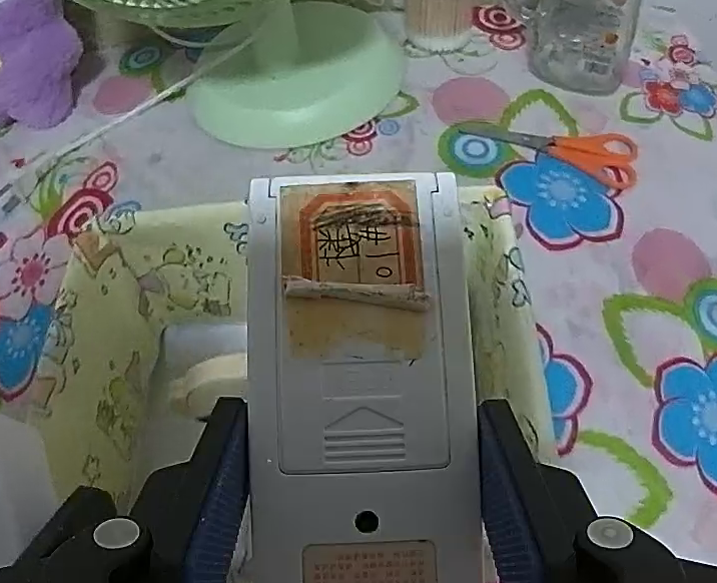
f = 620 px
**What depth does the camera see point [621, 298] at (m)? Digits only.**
0.330

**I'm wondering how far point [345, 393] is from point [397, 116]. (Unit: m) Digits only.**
0.347

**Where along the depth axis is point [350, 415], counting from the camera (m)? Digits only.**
0.111

